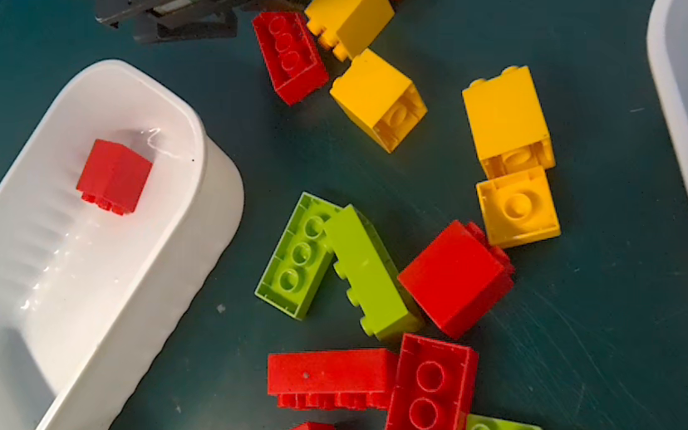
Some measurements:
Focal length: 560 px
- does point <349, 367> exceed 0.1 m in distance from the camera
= yes
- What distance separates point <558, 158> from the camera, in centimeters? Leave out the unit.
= 29
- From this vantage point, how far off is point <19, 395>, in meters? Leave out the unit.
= 0.38
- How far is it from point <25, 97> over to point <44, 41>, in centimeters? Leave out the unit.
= 6
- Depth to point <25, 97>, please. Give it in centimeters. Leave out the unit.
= 51
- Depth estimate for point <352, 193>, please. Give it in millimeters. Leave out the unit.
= 334
